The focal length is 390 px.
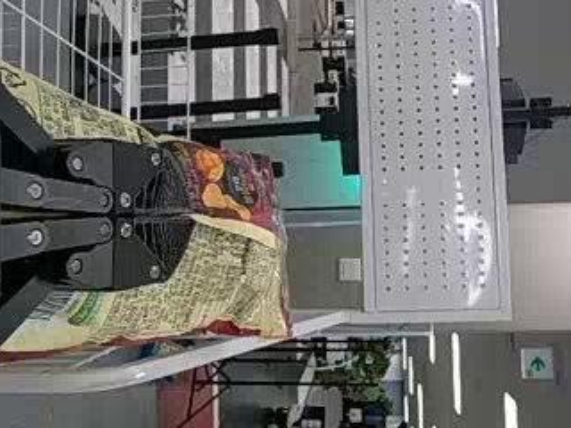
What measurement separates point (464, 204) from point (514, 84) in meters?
1.211

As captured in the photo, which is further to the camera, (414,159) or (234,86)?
(234,86)

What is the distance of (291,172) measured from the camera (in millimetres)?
2250

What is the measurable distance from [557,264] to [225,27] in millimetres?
3343

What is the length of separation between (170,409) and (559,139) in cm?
322.0

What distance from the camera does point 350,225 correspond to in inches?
84.78

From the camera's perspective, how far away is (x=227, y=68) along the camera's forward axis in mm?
3902

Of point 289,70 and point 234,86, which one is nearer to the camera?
point 234,86

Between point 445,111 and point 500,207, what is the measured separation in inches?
6.11

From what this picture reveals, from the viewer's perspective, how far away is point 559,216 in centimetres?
192.6

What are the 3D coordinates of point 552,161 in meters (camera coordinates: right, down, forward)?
(2.009, -0.398, 2.714)

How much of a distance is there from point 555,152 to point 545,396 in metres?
1.842

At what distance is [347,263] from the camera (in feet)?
7.012

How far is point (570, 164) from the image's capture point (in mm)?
2489

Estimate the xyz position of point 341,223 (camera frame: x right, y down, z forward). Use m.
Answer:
(0.291, 0.050, 1.961)

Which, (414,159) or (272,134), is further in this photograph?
(272,134)

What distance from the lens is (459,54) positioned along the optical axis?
0.534 metres

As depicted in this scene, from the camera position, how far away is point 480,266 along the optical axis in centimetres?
49.9

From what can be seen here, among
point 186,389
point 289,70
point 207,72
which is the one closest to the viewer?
point 186,389

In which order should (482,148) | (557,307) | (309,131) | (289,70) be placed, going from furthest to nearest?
(289,70), (557,307), (309,131), (482,148)

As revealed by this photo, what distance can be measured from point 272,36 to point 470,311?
1.616m

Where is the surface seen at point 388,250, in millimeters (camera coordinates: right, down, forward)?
(143, 50, 525)

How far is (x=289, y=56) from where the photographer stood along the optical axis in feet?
21.330
